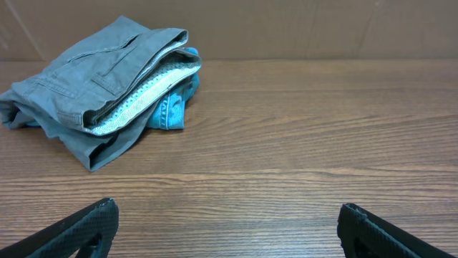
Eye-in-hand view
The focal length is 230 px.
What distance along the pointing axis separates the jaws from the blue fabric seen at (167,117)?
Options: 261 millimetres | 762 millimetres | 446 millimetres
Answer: 261 millimetres
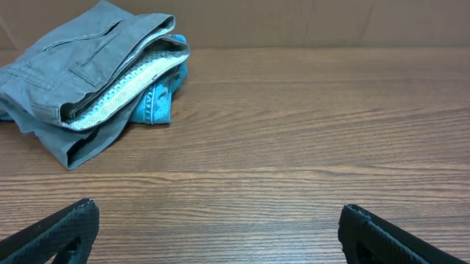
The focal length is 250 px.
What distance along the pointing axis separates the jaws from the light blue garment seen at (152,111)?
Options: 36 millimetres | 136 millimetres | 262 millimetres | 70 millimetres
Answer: 262 millimetres
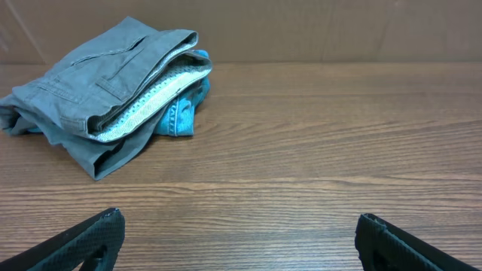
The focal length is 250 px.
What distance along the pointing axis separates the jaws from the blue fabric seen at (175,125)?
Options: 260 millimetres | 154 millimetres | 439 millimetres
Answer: 260 millimetres
